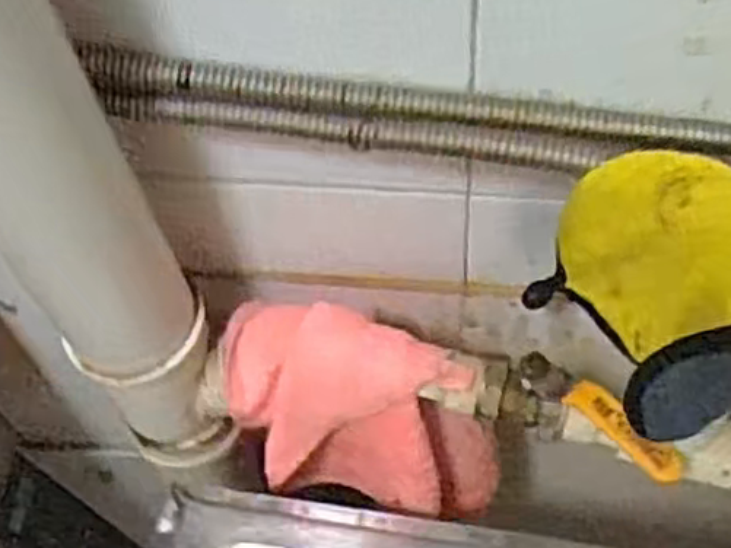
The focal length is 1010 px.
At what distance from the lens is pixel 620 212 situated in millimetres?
448

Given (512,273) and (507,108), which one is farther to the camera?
(512,273)

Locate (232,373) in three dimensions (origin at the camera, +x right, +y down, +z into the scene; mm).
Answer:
(-75, 56, 567)

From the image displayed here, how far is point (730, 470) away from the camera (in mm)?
506

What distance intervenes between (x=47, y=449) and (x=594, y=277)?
633mm

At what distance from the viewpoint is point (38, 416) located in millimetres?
937

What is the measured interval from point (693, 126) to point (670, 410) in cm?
13.9

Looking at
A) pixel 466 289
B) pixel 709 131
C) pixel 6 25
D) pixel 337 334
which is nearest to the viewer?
pixel 6 25

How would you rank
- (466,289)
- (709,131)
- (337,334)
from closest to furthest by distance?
1. (709,131)
2. (337,334)
3. (466,289)

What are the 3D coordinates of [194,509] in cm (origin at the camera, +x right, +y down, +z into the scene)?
(-10.4, 14.4, 61.6)

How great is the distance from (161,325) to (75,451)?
47.1cm

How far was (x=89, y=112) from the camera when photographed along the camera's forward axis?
1.480 ft

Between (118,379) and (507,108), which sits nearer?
(507,108)

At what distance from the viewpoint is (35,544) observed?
93.7 centimetres

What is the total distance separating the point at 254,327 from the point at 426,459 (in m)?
0.137

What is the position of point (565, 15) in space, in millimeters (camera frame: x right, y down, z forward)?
(108, -140, 545)

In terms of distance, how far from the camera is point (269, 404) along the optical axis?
568mm

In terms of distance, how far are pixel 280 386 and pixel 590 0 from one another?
269 mm

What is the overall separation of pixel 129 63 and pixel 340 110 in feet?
0.329

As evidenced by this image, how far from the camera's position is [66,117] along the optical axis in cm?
44.5

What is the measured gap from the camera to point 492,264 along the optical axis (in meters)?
0.607

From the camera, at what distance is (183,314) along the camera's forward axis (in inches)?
22.38
